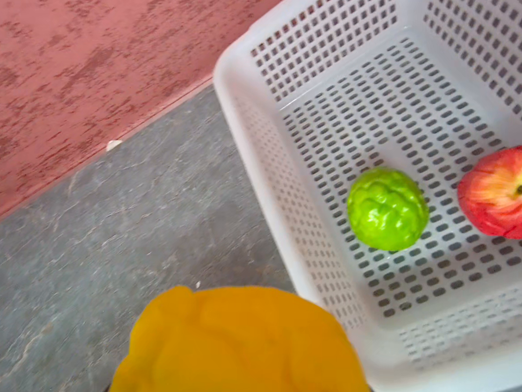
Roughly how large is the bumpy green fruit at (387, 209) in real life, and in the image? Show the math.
True span ≈ 6.7 cm
Edges: (369, 247), (404, 174)
Apparent span = sqrt((404 - 369)^2 + (247 - 174)^2) = 81 px
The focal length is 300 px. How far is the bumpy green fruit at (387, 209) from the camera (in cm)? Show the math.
Distance from the camera = focal length * true span / apparent span = 300 * 6.7 / 81 = 24.8 cm
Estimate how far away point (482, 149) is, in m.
0.295
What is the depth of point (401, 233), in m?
0.257
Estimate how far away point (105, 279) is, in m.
0.475
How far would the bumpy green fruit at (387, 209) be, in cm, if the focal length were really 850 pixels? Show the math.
Distance from the camera = focal length * true span / apparent span = 850 * 6.7 / 81 = 70.3 cm
